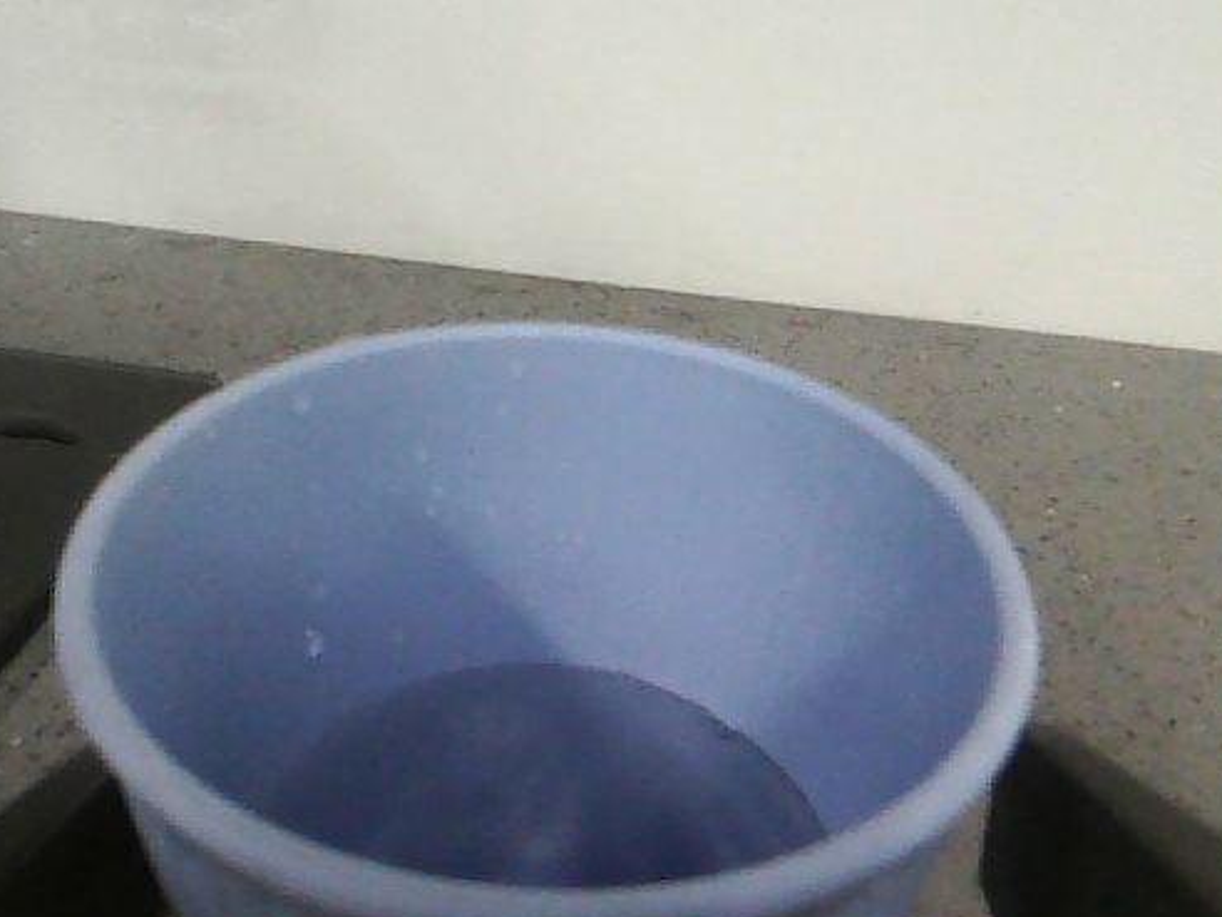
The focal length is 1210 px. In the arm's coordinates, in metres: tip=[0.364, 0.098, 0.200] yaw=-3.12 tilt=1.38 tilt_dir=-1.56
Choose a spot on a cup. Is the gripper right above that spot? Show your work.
Cup: at (396, 513)
Spot straight below the gripper: (597, 871)
Error right in the image ≈ -0.021 m
Error up in the image ≈ 0.020 m
Image right, in the arm's axes = (cos(yaw), sin(yaw)) = (cos(-3.12), sin(-3.12)) = (-1.000, -0.022)
Image up, in the arm's axes = (-sin(yaw), cos(yaw)) = (0.022, -1.000)
Move = error right * image right + error up * image up = -0.021 * (-1.000, -0.022) + 0.020 * (0.022, -1.000) = (0.021, -0.020) m
Goal = tip + move = (0.364, 0.098) + (0.021, -0.020) = (0.385, 0.078) m
Length of the move = sqrt(0.021^2 + (-0.020)^2) = 0.029 m
Lined up (within 0.02 m)? 0.029 >= 0.02, so no
